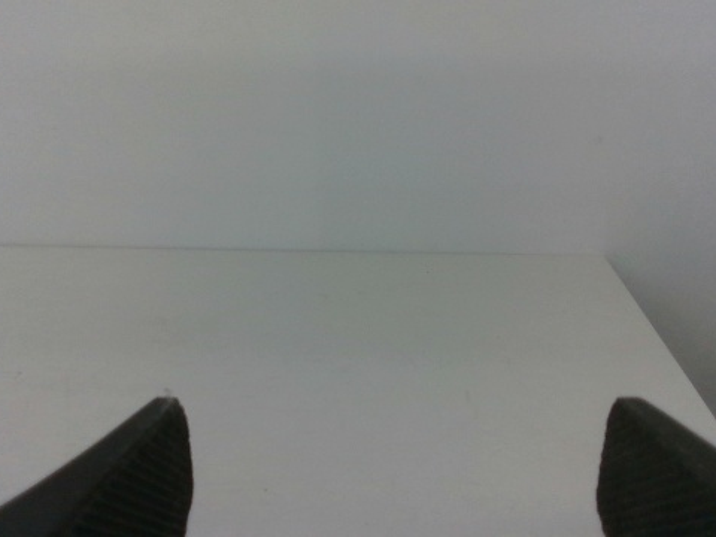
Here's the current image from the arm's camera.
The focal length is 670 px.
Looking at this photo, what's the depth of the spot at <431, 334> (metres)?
Around 0.528 metres.
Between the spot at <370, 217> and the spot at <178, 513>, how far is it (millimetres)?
It's about 548 millimetres.
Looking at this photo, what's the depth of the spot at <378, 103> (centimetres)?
About 60.0 centimetres from the camera.
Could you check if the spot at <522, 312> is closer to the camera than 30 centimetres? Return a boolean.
False
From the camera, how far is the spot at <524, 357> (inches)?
19.8 inches from the camera.
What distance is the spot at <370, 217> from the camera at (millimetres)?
It's roughly 650 millimetres from the lens.
